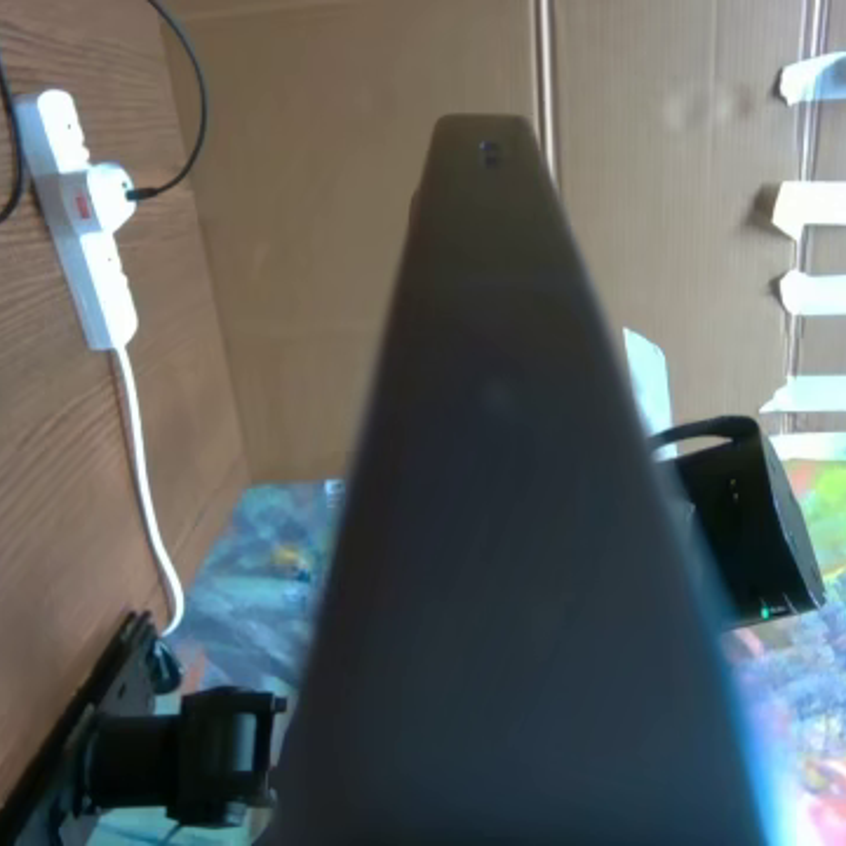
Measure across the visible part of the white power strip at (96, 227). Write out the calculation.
Real span ≈ 20.4 cm
Edges: (51, 90), (133, 335)
Span in the image = sqrt((133 - 51)^2 + (335 - 90)^2) = 258 px
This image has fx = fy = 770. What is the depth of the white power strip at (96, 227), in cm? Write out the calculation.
Depth = focal length * real span / span in the image = 770 * 20.4 / 258 = 60.9 cm
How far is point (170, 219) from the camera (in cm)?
85.9
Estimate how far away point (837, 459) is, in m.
1.042
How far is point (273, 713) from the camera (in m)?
0.526
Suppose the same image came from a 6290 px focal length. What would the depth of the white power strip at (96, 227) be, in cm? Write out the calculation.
Depth = focal length * real span / span in the image = 6290 * 20.4 / 258 = 497.3 cm
